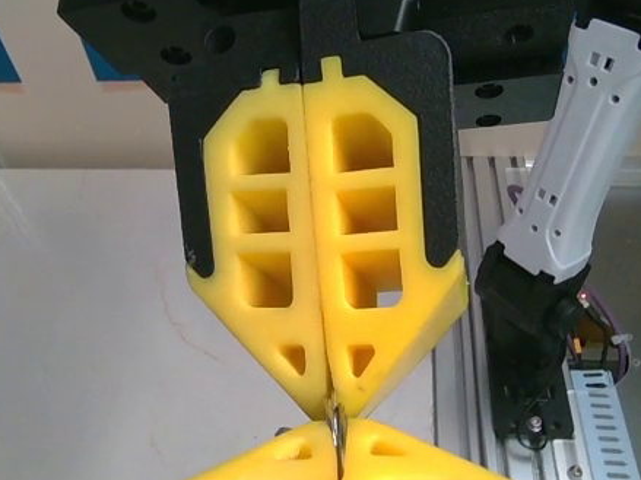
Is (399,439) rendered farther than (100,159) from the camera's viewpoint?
No

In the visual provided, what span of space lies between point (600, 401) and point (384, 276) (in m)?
0.521

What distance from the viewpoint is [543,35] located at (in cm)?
11.9

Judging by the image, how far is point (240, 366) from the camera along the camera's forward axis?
59.8 cm

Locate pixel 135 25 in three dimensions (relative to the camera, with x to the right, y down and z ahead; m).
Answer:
(-0.038, -0.044, 0.117)

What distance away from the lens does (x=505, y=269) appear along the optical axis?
0.481 meters

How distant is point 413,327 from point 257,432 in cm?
48.4

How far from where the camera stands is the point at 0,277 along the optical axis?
0.719 metres

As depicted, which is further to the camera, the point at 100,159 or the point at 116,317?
the point at 100,159

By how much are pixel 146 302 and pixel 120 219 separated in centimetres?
16.0

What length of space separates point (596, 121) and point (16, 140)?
821 millimetres

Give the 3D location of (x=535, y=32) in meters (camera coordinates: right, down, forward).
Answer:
(0.045, -0.043, 0.119)

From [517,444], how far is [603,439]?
0.077 meters

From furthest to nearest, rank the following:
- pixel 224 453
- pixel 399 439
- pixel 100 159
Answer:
1. pixel 100 159
2. pixel 224 453
3. pixel 399 439

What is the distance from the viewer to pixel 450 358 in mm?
588

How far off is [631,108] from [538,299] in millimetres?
165

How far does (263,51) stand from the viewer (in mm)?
106

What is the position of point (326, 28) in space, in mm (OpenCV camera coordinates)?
(1, -37, 100)

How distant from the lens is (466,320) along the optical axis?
617mm

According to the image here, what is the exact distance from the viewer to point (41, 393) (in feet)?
1.961

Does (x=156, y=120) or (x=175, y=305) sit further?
(x=156, y=120)

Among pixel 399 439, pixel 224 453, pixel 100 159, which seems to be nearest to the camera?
pixel 399 439

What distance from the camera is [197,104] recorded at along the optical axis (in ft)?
0.354
